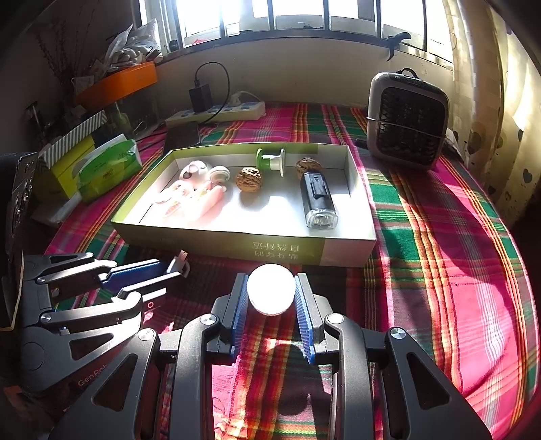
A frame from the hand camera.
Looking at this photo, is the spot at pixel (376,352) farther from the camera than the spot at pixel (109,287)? No
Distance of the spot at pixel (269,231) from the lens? Roughly 19.1 centimetres
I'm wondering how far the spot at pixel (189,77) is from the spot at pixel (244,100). Roughly 21.2 centimetres
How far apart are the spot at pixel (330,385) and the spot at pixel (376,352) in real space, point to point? Roughly 6.5 centimetres
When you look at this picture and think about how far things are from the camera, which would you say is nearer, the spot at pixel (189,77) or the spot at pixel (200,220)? The spot at pixel (200,220)
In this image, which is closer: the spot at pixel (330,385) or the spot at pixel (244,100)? The spot at pixel (330,385)
